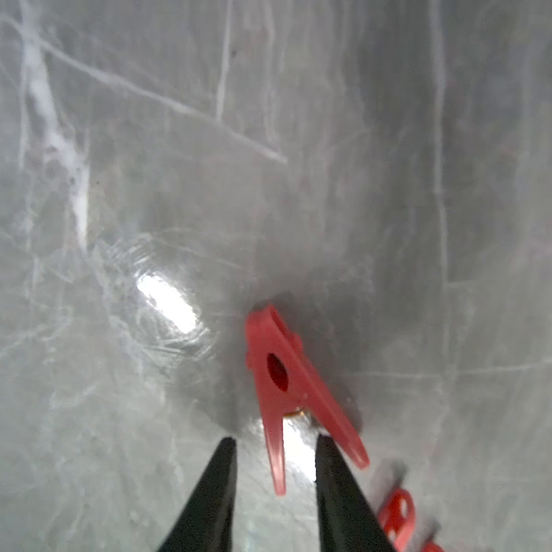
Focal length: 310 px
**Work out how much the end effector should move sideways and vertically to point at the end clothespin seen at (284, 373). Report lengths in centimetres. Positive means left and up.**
0, 2

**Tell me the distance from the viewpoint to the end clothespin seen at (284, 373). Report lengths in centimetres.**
9

